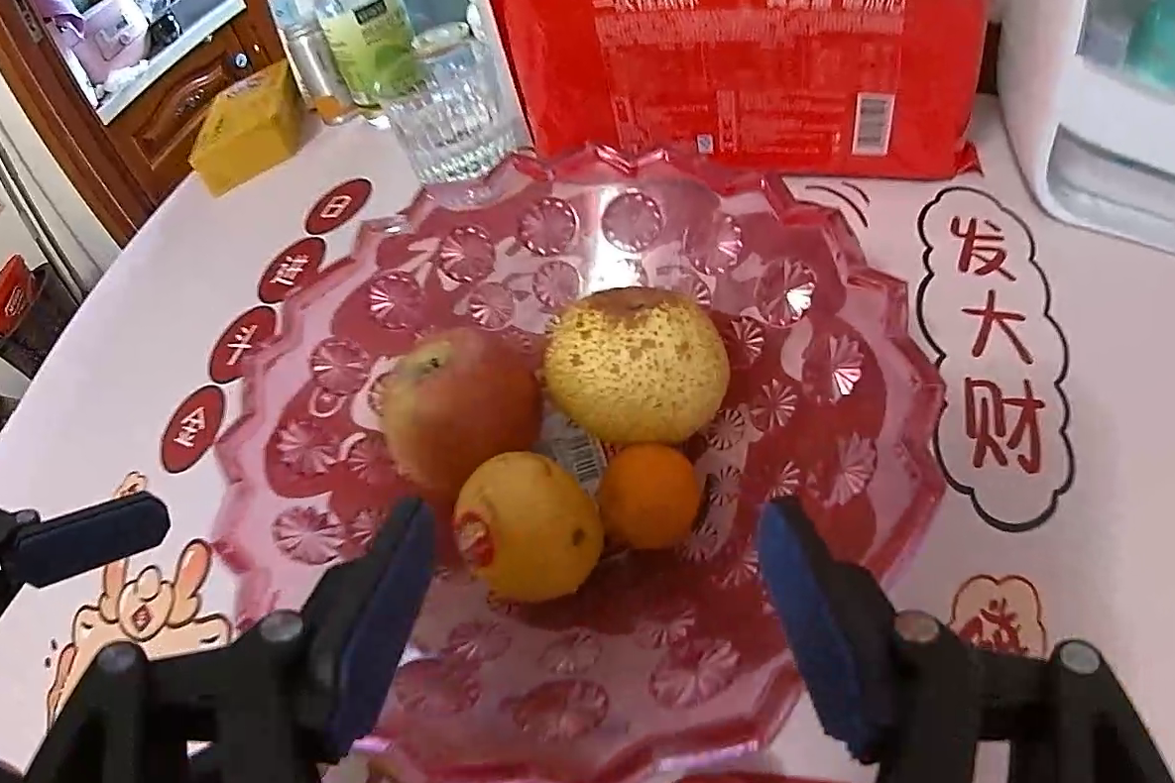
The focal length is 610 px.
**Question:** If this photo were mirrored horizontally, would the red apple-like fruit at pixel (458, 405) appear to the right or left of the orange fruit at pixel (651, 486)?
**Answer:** right

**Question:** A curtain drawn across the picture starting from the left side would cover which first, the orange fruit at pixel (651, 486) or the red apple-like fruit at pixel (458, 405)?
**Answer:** the red apple-like fruit

